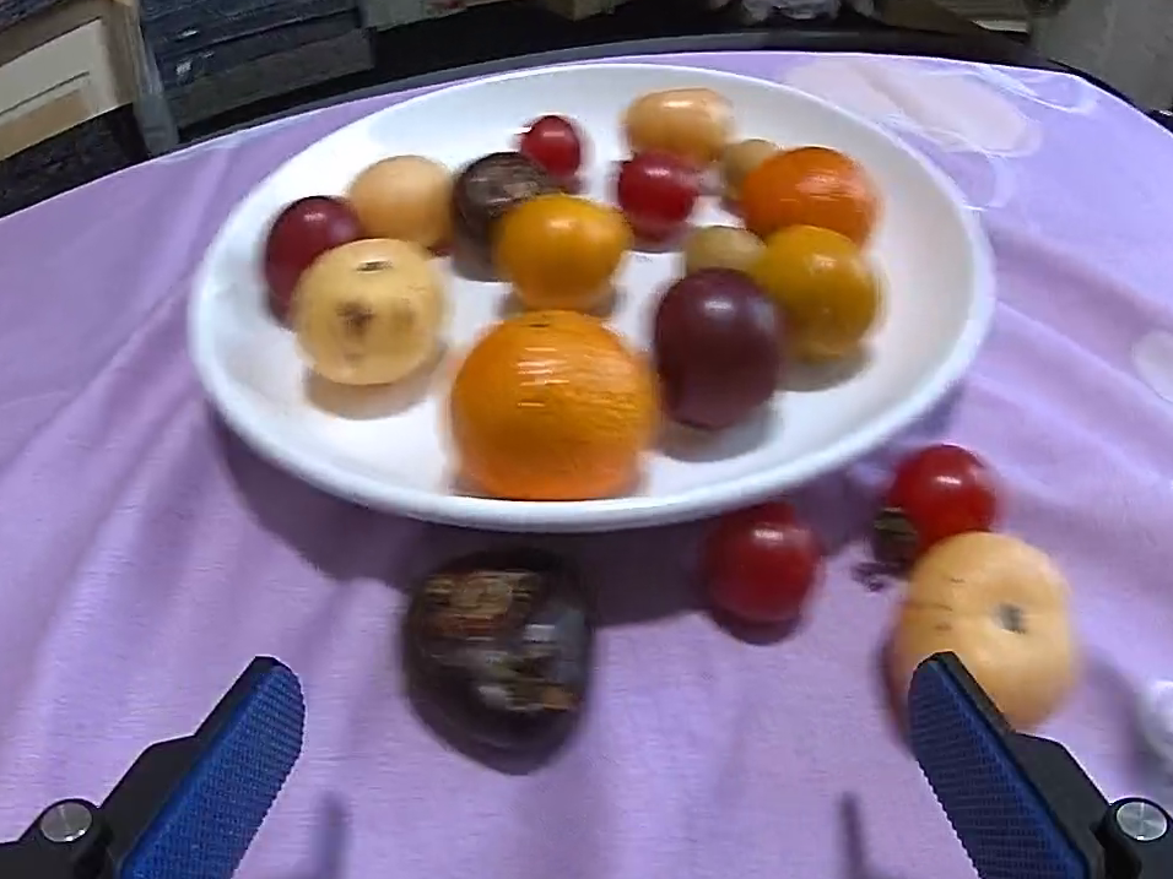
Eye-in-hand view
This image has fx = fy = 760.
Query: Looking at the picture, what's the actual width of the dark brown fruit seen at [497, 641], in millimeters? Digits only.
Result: 39
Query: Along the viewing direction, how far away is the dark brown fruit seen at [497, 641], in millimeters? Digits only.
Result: 147
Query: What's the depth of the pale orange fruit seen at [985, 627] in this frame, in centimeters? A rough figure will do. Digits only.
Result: 13
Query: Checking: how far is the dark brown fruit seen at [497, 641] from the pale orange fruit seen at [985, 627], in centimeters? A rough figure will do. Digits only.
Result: 10
